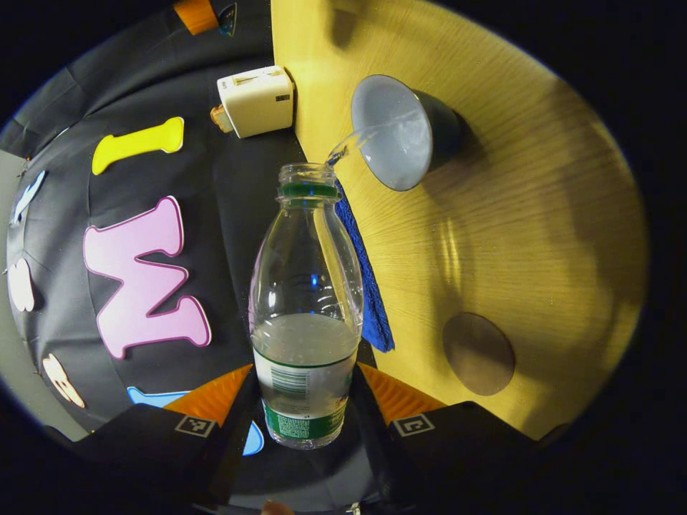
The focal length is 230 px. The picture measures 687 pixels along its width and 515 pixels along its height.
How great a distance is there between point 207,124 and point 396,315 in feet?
2.203

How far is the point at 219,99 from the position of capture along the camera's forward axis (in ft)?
1.496

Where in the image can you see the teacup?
(395, 132)

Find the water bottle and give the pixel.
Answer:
[305,307]

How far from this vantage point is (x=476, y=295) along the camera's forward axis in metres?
0.147

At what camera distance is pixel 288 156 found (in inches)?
20.10

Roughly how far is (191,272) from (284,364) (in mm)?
393

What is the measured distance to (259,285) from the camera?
0.324 ft

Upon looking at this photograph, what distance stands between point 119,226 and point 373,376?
57.6 centimetres

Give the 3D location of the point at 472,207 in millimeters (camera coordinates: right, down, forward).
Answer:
(83, -35, 127)

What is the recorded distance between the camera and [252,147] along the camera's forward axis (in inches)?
18.86

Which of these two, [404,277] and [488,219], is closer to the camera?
[488,219]

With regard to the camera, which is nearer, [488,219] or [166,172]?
[488,219]

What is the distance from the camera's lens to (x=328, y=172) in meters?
0.106

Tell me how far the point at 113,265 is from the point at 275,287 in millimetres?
506

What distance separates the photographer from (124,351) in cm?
28.7

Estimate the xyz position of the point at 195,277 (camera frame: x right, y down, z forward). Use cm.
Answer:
(-28.4, 4.5, 38.2)

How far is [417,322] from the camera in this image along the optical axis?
0.256 metres

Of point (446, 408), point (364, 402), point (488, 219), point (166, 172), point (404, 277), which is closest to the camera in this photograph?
point (446, 408)
